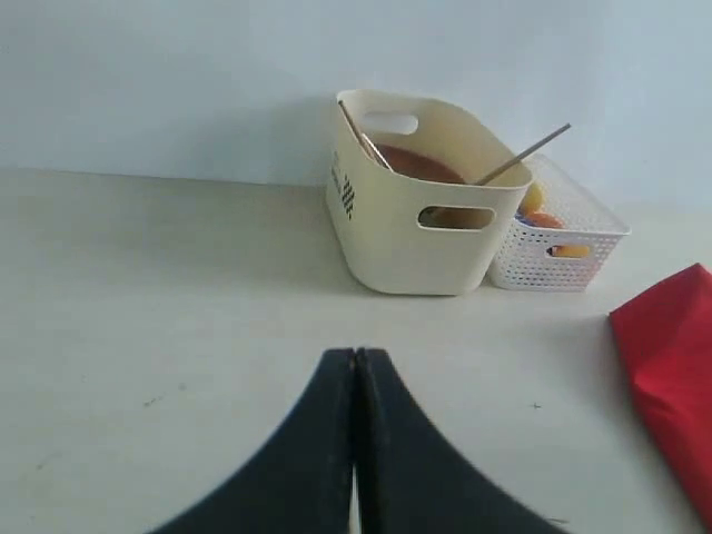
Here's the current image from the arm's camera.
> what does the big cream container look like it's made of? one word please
plastic
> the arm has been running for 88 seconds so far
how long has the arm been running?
it's been running for 88 seconds.
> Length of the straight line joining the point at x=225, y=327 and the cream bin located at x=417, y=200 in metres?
Best guess: 0.206 metres.
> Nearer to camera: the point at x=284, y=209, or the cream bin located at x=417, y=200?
Closer: the cream bin located at x=417, y=200
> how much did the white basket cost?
i can't tell the price of the basket from a photo.
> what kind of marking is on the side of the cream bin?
it has a small dark checkered-looking mark on it.
